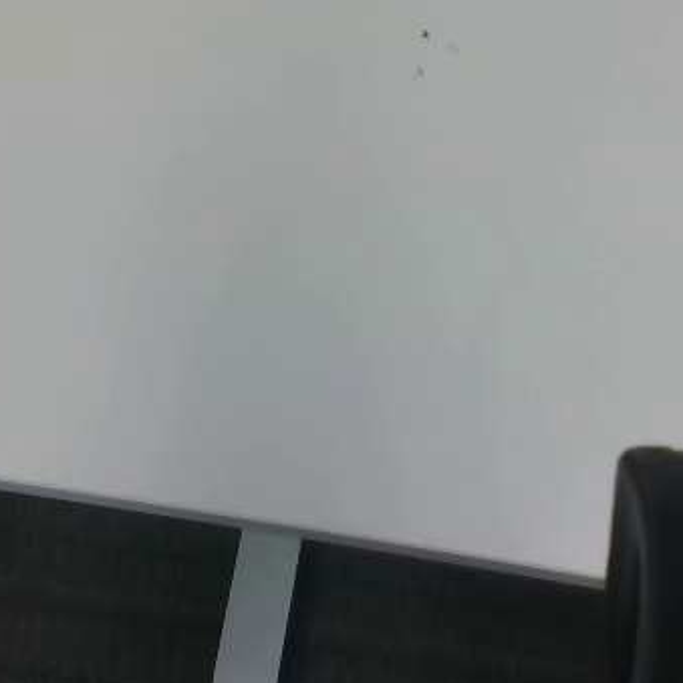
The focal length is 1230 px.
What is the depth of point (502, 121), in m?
0.564
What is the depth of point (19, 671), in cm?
140.9
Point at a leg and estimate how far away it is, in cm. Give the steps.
Position in the image: (246, 665)
Opposite edges: (225, 617), (285, 628)
Apparent size = sqrt((285 - 225)^2 + (628 - 617)^2) = 61 px
Real size: about 7.0 cm
Distance from the camera = focal length * real size / apparent size = 1230 * 7.0 / 61 = 141.1 cm
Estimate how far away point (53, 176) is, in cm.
55.5
